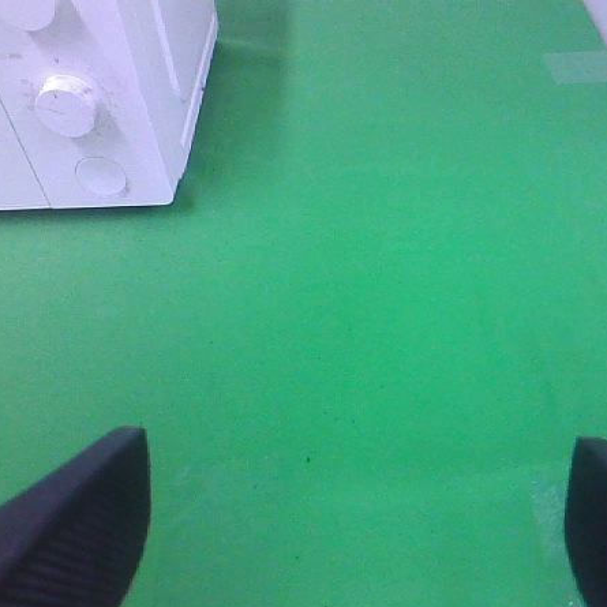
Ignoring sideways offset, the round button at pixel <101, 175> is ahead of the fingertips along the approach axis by 397 millimeters.
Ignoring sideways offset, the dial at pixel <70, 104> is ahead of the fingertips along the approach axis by 352 millimeters.
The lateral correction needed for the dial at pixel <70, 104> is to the left.
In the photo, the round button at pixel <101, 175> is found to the left of the gripper.
